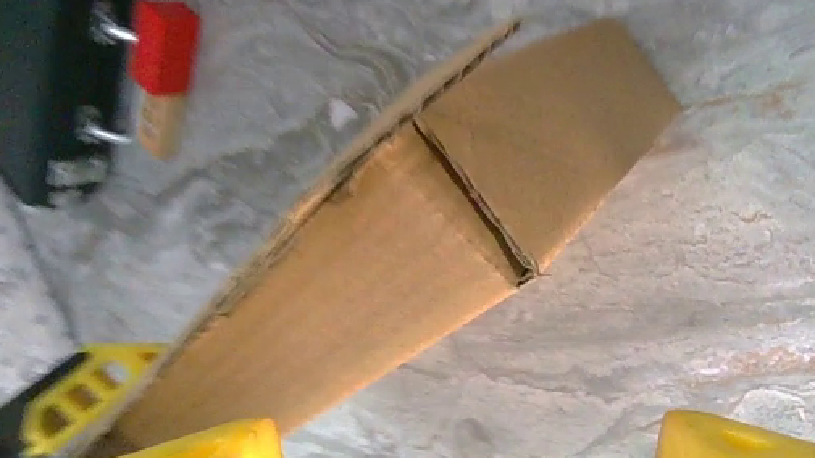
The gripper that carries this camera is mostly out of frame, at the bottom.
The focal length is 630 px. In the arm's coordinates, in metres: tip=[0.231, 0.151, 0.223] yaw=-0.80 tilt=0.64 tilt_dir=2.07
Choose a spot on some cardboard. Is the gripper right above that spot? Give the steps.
Cardboard: at (449, 207)
Going straight down, the gripper lands at: (768, 174)
Offset right in the image ≈ -0.036 m
Offset up in the image ≈ 0.021 m, ignoring height (the point only appears below the landing spot because of the viewpoint)
Image right, in the arm's axes = (cos(yaw), sin(yaw)) = (cos(-0.80), sin(-0.80)) = (0.697, -0.717)
Image up, in the arm's axes = (-sin(yaw), cos(yaw)) = (0.717, 0.697)
Move = offset right × image right + offset up × image up = -0.036 × (0.697, -0.717) + 0.021 × (0.717, 0.697) = (-0.010, 0.040) m
New position = tip + move = (0.231, 0.151) + (-0.010, 0.040) = (0.221, 0.191) m
Length of the move = √((-0.010)² + 0.040²) = 0.041 m
Lined up (within 0.02 m)? 0.041 ≥ 0.02, so no
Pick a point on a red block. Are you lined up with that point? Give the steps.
Red block: at (165, 26)
Going straight down, the gripper lands at: (768, 174)
Offset right in the image ≈ -0.370 m
Offset up in the image ≈ 0.065 m
Image right, in the arm's axes = (cos(yaw), sin(yaw)) = (cos(-0.80), sin(-0.80)) = (0.697, -0.717)
Image up, in the arm's axes = (-sin(yaw), cos(yaw)) = (0.717, 0.697)
Move = offset right × image right + offset up × image up = -0.370 × (0.697, -0.717) + 0.065 × (0.717, 0.697) = (-0.211, 0.311) m
New position = tip + move = (0.231, 0.151) + (-0.211, 0.311) = (0.020, 0.462) m
Length of the move = √((-0.211)² + 0.311²) = 0.376 m
Lined up (within 0.02 m)? 0.376 ≥ 0.02, so no
